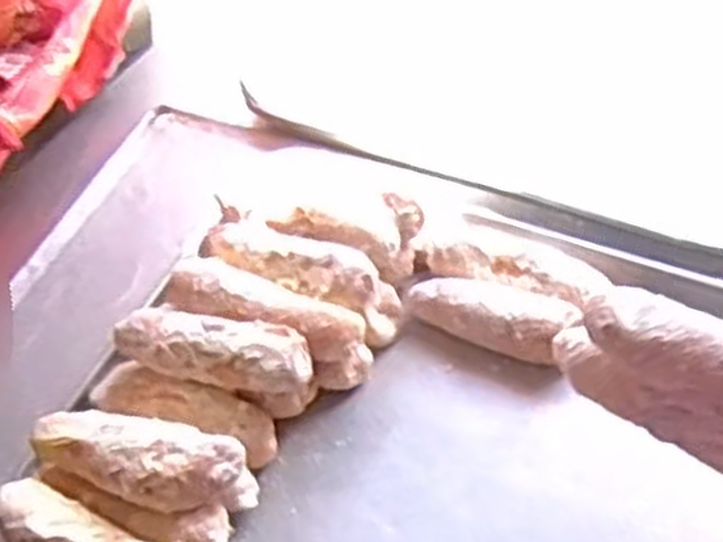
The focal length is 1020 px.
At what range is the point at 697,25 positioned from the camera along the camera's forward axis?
7.379 feet

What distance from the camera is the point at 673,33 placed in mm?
2252

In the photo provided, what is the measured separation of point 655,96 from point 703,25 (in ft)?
0.68

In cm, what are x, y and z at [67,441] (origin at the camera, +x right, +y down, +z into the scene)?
(-14.1, 8.4, 51.9)

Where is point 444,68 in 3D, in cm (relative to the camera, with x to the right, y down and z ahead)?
(19.0, -44.5, 227.5)

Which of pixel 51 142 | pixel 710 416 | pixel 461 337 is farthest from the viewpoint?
pixel 51 142

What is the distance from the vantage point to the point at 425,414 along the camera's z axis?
564 mm

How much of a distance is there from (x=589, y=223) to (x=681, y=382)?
23.4 cm

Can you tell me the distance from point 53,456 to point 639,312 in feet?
0.98

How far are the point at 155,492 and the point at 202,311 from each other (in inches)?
4.06

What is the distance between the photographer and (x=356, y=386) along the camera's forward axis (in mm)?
582

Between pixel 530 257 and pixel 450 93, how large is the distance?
1642 millimetres

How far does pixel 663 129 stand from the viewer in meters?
2.21

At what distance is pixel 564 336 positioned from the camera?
1.476ft

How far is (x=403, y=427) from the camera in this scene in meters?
0.56

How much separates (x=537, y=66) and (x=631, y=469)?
189.0 centimetres

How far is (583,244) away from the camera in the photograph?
1.956 feet

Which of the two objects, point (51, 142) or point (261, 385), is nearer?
point (261, 385)

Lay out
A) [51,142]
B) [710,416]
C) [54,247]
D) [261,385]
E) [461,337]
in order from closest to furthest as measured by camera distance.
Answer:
[710,416]
[261,385]
[461,337]
[54,247]
[51,142]

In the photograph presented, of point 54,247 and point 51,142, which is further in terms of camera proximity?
point 51,142

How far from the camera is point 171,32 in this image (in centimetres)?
228.7

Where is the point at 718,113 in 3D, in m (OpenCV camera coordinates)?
(0.808, -0.356, 2.235)
